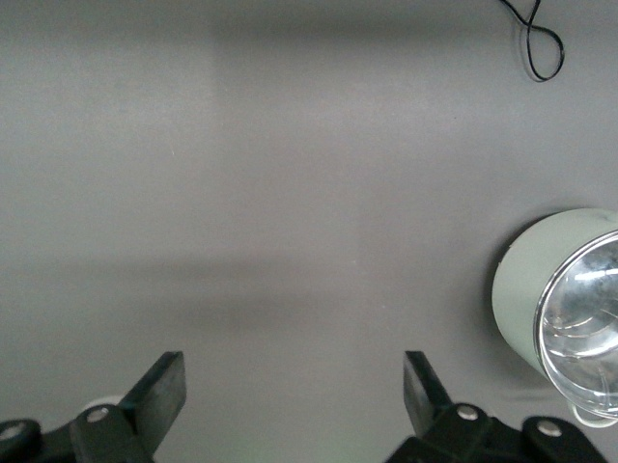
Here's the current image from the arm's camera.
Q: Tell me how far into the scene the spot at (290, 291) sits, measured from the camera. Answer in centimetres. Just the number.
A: 56.7
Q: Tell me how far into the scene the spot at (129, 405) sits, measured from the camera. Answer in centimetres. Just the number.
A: 11.6
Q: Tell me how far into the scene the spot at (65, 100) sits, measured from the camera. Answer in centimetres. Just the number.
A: 51.3
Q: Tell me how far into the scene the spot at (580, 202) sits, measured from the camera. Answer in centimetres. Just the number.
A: 54.0
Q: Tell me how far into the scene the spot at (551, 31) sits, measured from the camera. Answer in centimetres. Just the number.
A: 49.5
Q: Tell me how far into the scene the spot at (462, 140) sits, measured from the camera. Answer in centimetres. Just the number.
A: 52.3
